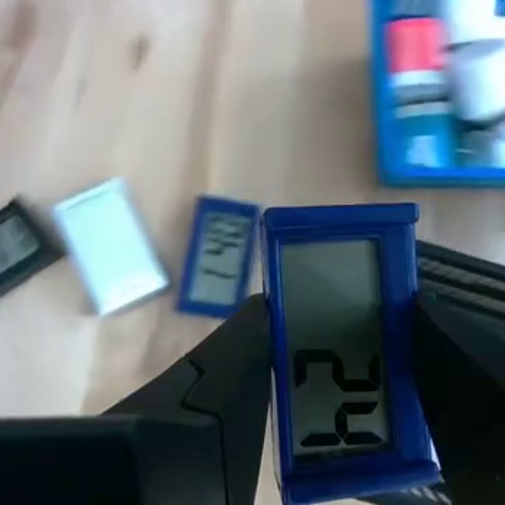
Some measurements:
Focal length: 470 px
Input: the small blue-framed digital clock at (217, 264), width
Use centimetres. No need to be exact.
Output: 3
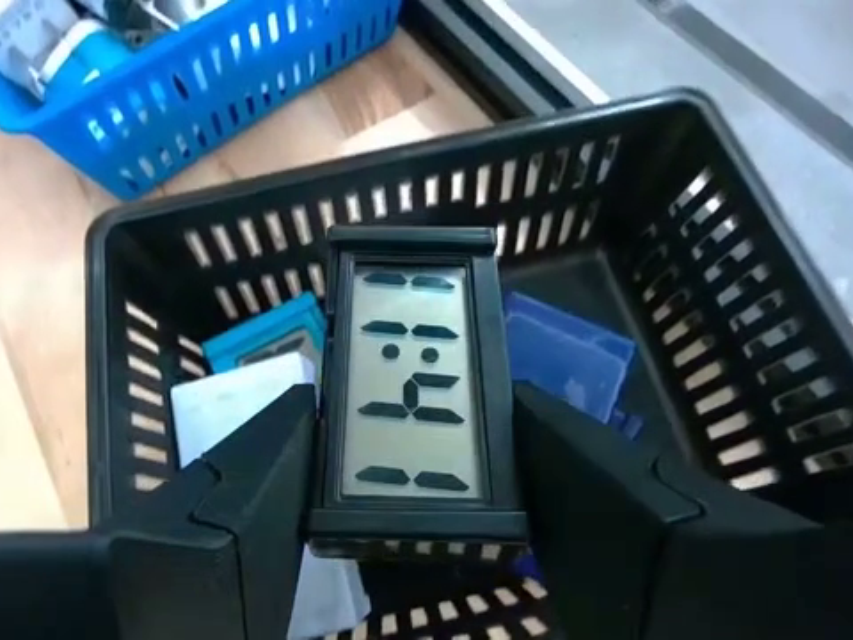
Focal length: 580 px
Input: the grey display at (411, 436), width
Use centimetres. No need to be exact.
Output: 2
